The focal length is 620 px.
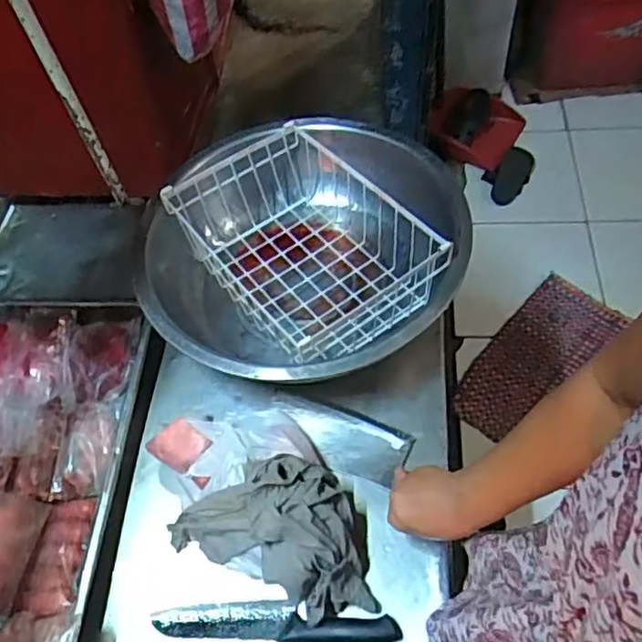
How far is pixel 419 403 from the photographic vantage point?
2.699ft

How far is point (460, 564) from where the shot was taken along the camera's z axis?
721 mm

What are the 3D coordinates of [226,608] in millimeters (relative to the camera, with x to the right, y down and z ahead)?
(-107, 327, 711)

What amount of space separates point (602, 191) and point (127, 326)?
4.860ft

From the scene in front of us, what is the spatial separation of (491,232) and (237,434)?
122.1 cm

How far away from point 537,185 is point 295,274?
1175 mm

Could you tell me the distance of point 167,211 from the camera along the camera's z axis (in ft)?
2.93

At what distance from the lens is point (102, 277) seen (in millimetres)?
962

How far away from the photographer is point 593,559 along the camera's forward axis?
1.115 feet

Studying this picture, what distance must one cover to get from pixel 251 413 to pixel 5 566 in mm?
335

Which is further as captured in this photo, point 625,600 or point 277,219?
point 277,219

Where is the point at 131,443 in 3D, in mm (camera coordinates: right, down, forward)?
(-242, 157, 799)

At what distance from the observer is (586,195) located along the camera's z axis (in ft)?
5.96

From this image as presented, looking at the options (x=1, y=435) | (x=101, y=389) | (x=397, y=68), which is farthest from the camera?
(x=397, y=68)

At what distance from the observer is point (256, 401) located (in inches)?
33.29

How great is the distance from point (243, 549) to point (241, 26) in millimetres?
1942

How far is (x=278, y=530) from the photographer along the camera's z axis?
25.50 inches

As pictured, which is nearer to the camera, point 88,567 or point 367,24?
point 88,567

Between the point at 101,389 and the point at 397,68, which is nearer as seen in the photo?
the point at 101,389

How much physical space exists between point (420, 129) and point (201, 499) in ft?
4.35

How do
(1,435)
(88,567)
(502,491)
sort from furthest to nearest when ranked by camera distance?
(1,435), (88,567), (502,491)

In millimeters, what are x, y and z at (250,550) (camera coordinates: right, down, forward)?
(-75, 244, 666)

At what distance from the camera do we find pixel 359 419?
81.7 centimetres
